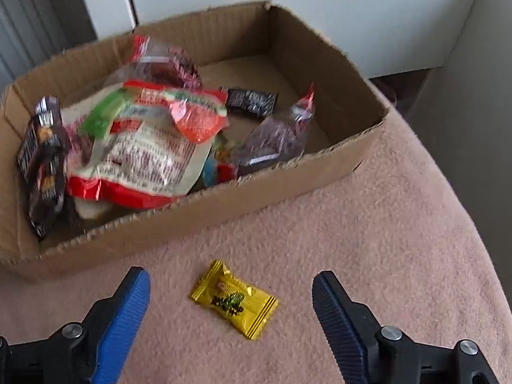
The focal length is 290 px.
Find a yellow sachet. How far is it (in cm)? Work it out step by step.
Location: (241, 304)
Edges: (201, 276), (266, 321)
Size in pixels = √((266 − 201)² + (321 − 276)²) = 79 px
Physical size ≈ 5.0 cm
Depth = focal length × physical size ÷ size in pixels = 290 × 5.0 ÷ 79 = 18.4 cm
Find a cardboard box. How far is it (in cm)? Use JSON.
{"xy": [256, 45], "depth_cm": 28.2}
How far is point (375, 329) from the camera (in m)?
0.07
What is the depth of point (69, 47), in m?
0.35
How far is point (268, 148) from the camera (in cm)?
16.9
